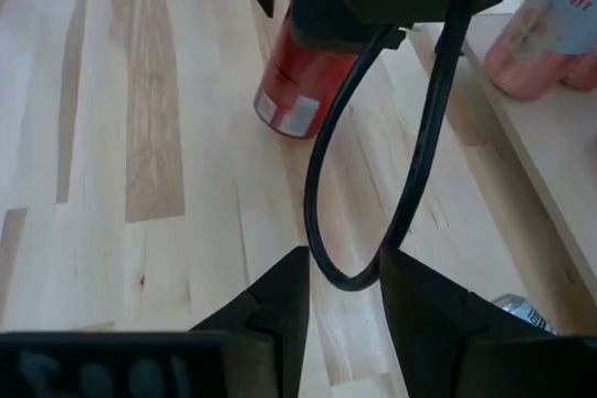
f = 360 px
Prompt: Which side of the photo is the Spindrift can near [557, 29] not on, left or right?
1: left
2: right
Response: 1

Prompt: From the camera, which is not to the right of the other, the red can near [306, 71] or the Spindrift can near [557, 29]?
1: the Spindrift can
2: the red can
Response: 2

